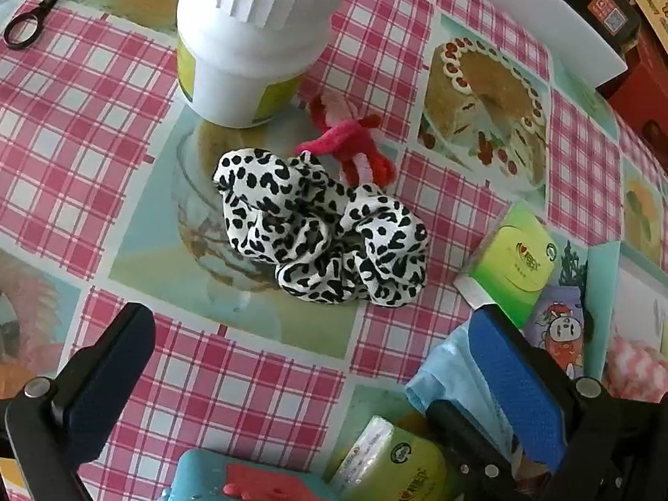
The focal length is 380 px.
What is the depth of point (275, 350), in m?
0.16
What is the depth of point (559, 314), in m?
0.19
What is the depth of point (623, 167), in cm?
28.7
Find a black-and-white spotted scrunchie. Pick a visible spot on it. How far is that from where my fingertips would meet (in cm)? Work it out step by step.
Where the fingertips would meet: at (308, 299), depth ≈ 13.1 cm
Black-and-white spotted scrunchie: at (337, 242), depth ≈ 16.1 cm
Ahead = object depth − fingertip depth = 16.1 − 13.1 = 3.0 cm
Right of the fingertips ≈ 1.2 cm
Down from the fingertips ≈ -1.7 cm
Total distance = √(ahead² + right² + down²) = √(3.0² + 1.2² + (-1.7)²) = 3.7 cm
